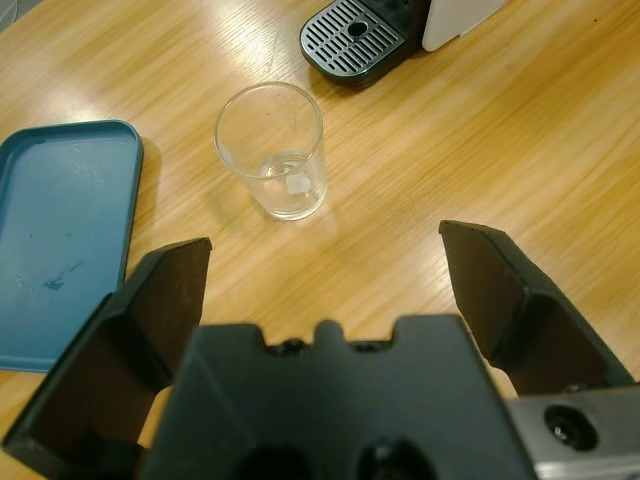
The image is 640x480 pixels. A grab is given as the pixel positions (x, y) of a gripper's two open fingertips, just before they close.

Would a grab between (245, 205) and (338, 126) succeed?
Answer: Yes

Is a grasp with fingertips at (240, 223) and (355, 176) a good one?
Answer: No

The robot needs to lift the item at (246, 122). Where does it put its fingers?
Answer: [[220, 175], [332, 126]]

